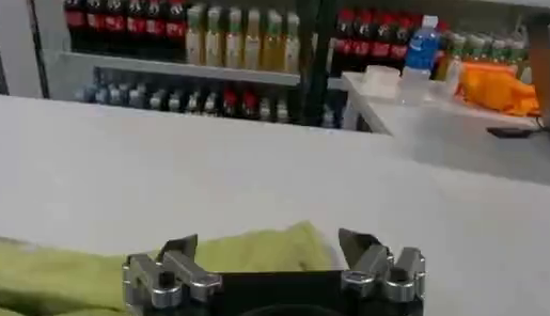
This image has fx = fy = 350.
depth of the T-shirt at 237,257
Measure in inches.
12.6 inches
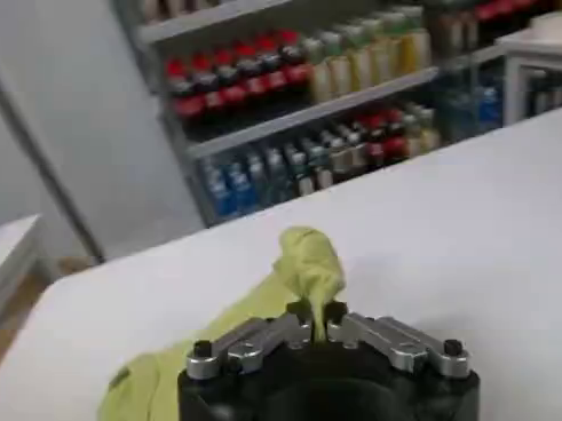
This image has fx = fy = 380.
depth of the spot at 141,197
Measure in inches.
75.5 inches
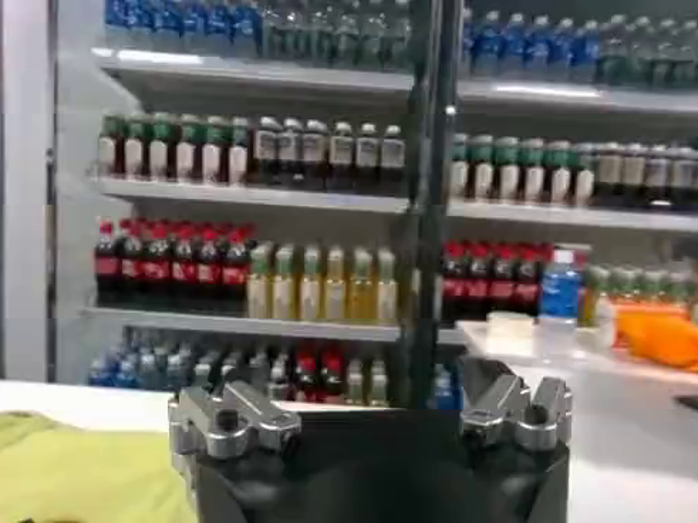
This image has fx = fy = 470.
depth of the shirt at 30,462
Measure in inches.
13.4 inches
